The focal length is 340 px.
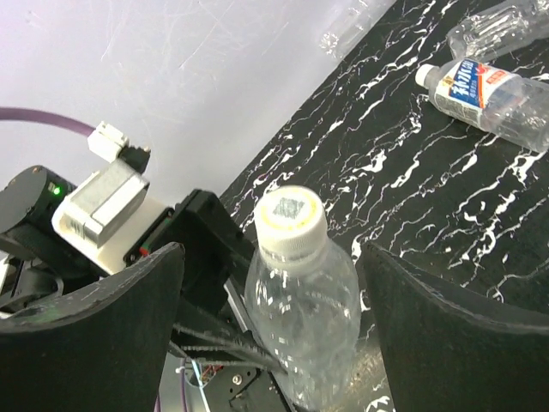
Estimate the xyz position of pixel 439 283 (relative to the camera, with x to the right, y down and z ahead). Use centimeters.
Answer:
(4.7, 2.1, 9.6)

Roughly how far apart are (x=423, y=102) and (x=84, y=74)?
1.741 ft

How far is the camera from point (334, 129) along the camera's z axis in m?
0.60

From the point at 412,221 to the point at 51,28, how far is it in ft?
1.88

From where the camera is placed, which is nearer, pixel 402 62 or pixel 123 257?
pixel 123 257

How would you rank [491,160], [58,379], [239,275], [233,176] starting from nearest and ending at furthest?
[58,379], [239,275], [491,160], [233,176]

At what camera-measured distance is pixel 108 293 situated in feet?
0.29

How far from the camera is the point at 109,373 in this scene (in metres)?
0.08

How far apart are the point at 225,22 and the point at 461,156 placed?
0.43m

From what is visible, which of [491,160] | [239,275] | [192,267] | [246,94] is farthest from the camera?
[246,94]

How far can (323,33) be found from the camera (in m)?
0.66

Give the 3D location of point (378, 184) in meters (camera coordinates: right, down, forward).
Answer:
(0.152, -0.039, 0.505)

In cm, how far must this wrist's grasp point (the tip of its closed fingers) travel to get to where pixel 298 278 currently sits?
1.6

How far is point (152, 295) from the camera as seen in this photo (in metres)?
0.11

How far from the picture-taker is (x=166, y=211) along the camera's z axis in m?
0.24

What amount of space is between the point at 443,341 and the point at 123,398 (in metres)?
0.08

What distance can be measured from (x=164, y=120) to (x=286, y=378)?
1.734ft

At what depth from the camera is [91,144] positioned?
0.20 m

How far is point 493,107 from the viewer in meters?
0.39

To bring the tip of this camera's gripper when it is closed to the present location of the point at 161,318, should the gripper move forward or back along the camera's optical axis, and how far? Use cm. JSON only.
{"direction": "back", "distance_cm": 3.0}

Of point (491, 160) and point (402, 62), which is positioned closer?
point (491, 160)

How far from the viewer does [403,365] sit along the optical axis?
0.10m

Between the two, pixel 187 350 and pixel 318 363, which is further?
pixel 187 350

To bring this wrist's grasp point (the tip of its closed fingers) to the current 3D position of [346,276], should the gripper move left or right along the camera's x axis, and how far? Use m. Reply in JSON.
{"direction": "right", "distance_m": 0.036}

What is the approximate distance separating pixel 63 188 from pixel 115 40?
382 mm

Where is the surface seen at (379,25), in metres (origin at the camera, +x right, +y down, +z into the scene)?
(0.195, -0.354, 0.639)

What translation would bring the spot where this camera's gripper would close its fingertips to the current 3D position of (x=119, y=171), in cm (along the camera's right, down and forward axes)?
(-8.5, -4.1, 3.5)
